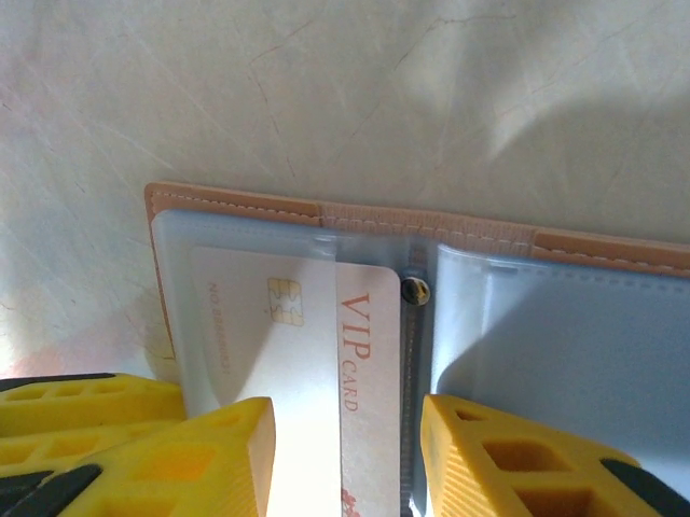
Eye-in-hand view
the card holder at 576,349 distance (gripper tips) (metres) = 0.05
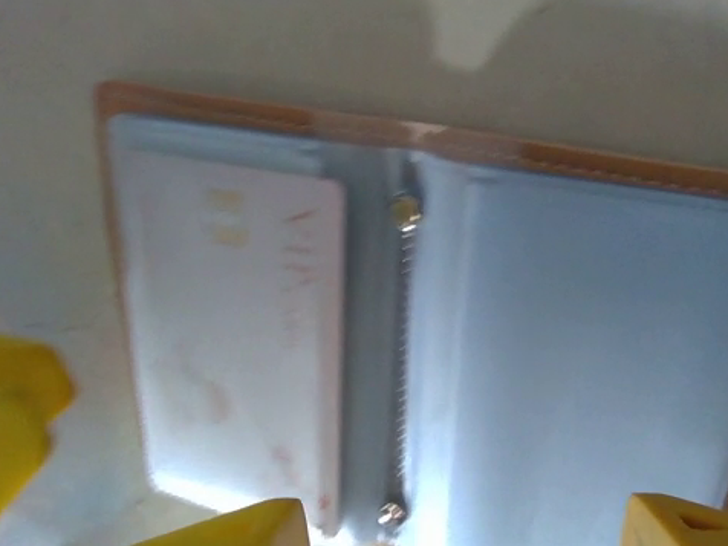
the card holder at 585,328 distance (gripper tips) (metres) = 0.04
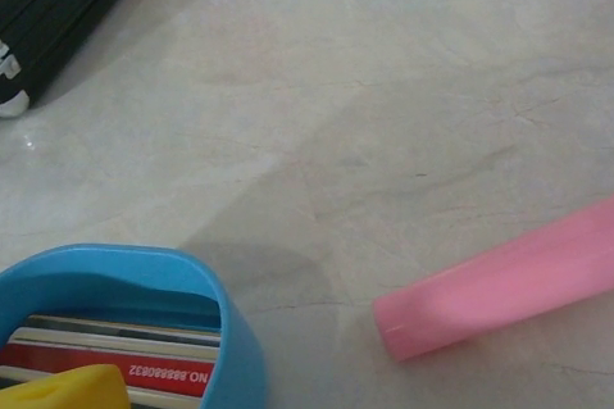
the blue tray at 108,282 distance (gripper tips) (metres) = 0.13
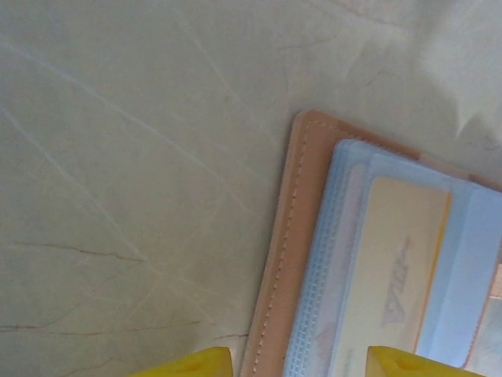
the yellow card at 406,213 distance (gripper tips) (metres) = 0.06
